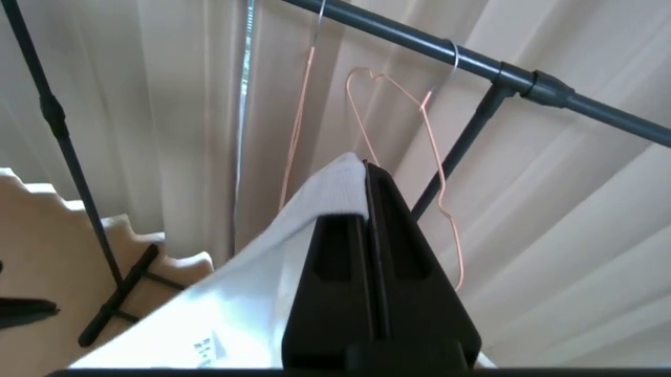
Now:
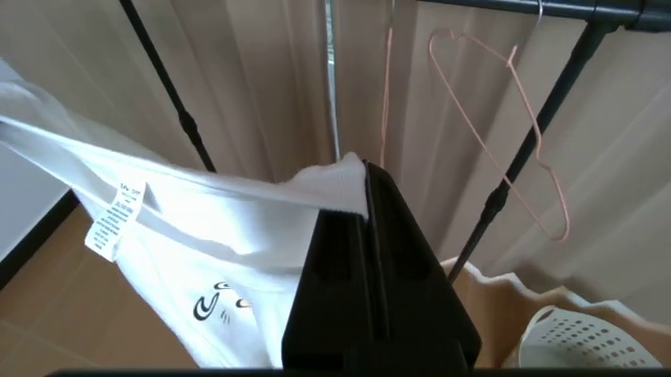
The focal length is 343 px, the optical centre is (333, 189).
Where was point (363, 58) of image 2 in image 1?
[281, 82]
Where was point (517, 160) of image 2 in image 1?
[421, 204]
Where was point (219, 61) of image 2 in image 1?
[117, 55]
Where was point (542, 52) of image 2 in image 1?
[448, 107]
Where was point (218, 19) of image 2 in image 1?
[121, 8]
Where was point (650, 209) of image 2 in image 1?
[522, 261]
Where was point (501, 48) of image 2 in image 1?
[415, 94]
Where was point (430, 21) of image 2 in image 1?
[351, 58]
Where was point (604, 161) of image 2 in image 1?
[490, 215]
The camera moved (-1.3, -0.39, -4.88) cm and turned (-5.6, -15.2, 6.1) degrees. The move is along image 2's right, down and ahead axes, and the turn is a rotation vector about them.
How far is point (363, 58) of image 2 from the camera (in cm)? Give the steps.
In image 1: (281, 82)
Lens distortion: small
Corrected for the turn = (281, 82) rotated by (5.6, 15.2, -6.1) degrees = (359, 47)
Disparity in y = 47 - 58 = -11 px
Pixels from centre = 47 - 189 = -142 px
Depth = (focal length × move down - pixels from centre × move ahead) / disparity = (343 × (-0.39) - (-142) × (-4.88)) / (-11) = (-133.77 - 692.96) / (-11) = -826.73 / (-11) = 75.2 cm
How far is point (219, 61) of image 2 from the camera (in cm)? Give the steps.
In image 1: (117, 55)
Lens distortion: small
Corrected for the turn = (117, 55) rotated by (5.6, 15.2, -6.1) degrees = (210, 52)
Disparity in x = 210 - 219 = -9 px, too small to triangulate
Depth by eye ≈ 91.3 cm
